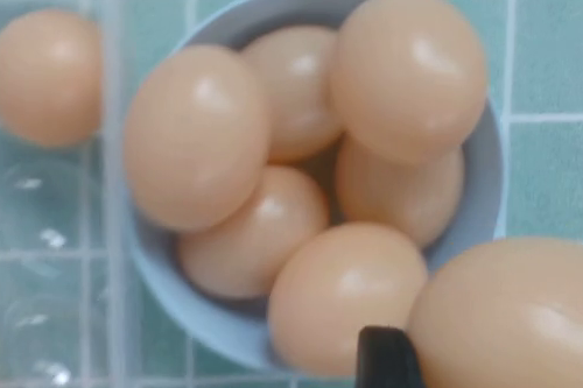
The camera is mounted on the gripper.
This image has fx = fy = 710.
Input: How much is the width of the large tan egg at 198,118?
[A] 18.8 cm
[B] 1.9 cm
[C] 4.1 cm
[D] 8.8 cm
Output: C
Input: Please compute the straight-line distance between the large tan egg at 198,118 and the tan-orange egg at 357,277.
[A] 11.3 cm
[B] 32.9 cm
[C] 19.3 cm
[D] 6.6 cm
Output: D
